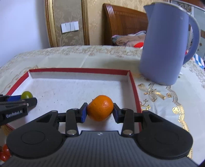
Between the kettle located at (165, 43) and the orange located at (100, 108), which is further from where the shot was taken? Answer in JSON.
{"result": "kettle"}
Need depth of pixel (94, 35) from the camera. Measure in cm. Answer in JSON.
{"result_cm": 101.9}
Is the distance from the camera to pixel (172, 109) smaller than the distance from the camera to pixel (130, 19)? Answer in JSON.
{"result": true}
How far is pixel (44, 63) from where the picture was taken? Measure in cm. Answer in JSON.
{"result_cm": 36.1}
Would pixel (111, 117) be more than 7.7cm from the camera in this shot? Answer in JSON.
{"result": true}
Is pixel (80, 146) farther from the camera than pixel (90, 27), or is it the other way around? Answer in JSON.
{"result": "pixel (90, 27)"}
